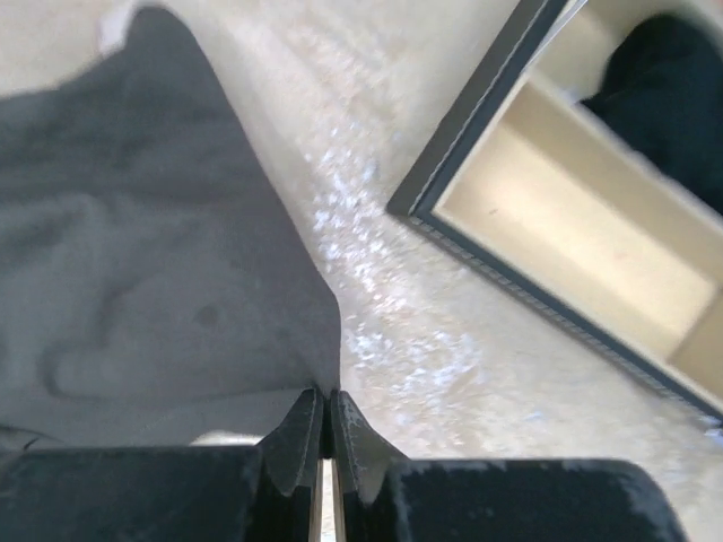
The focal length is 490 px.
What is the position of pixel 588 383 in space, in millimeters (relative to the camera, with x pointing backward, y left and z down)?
(-256, -116, 58)

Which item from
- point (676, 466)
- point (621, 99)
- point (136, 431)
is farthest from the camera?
point (676, 466)

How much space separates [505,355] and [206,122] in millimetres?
175

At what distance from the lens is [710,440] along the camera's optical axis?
0.900ft

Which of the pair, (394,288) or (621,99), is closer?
(621,99)

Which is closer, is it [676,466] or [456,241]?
[456,241]

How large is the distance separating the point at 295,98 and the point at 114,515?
0.664 ft

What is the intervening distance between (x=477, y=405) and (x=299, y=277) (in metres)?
0.117

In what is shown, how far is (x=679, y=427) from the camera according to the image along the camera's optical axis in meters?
0.270

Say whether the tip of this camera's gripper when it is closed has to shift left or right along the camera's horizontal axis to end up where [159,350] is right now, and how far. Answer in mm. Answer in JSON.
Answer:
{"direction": "left", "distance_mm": 75}

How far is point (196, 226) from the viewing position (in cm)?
19.2

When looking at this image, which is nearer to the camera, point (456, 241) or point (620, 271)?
point (456, 241)

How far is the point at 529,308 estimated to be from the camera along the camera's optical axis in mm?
244

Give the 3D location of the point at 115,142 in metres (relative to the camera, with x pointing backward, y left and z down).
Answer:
(-0.191, 0.099, -0.051)

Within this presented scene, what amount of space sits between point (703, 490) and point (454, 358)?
0.555 feet

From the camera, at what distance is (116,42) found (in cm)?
19.5

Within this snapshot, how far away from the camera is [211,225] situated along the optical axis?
0.192 metres

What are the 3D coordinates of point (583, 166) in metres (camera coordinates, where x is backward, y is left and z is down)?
(-0.217, -0.096, -0.045)

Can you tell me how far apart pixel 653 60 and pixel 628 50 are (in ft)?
0.096

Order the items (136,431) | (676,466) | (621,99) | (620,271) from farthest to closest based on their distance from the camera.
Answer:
(676,466) > (620,271) > (136,431) > (621,99)

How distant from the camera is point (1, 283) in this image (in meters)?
0.191

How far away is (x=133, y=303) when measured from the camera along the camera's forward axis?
0.653ft

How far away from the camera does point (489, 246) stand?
0.185 metres

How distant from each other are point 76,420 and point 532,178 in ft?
0.760

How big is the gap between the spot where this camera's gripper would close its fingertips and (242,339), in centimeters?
7.3

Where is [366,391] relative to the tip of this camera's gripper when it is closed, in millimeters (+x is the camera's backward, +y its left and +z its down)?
(-91, -12, 20)

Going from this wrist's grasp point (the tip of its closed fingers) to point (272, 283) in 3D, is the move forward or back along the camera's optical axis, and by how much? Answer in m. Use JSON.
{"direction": "forward", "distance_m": 0.052}
